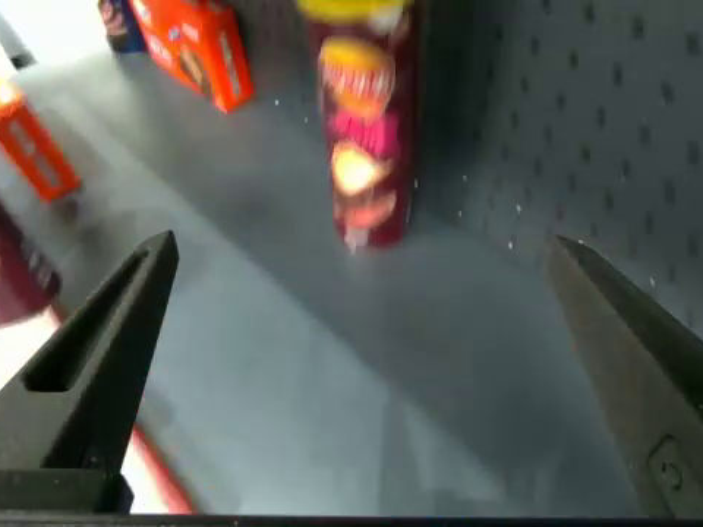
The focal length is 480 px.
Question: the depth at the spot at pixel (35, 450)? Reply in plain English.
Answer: Around 6.5 cm.

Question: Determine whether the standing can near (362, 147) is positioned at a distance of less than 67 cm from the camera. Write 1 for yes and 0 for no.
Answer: 1

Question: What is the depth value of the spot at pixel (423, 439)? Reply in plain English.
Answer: Looks like 31.0 cm.

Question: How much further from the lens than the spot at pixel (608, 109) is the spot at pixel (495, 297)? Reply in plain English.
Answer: 9.7 cm farther.

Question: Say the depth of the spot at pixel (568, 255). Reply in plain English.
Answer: It's about 11.5 cm away.

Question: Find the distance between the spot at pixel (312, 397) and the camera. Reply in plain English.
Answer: Approximately 33.0 cm.

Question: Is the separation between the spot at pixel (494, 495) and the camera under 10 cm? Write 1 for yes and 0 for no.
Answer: 0

